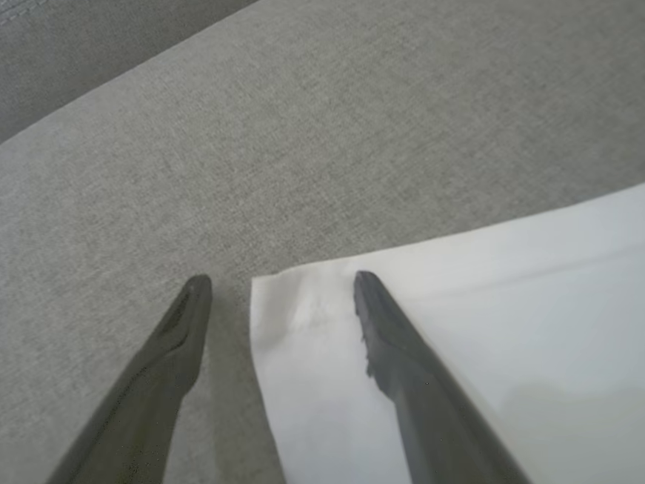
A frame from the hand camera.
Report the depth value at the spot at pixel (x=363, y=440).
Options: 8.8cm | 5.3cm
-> 8.8cm
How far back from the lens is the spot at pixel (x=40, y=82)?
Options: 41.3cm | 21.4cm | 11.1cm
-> 21.4cm
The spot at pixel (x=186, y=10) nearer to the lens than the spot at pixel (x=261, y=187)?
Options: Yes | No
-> No
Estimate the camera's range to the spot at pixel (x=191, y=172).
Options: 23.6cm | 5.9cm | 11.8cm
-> 11.8cm
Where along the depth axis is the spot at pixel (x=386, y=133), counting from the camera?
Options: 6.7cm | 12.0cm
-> 12.0cm
